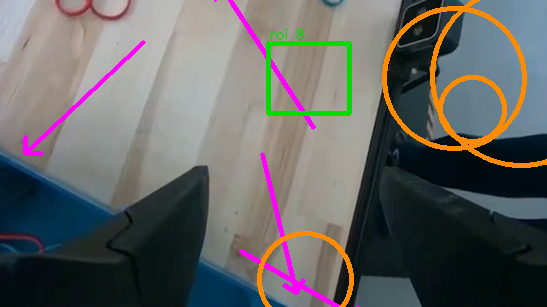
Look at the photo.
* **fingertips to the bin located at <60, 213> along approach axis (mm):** 90
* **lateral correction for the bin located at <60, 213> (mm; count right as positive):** -139
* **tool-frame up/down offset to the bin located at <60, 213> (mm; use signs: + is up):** -75
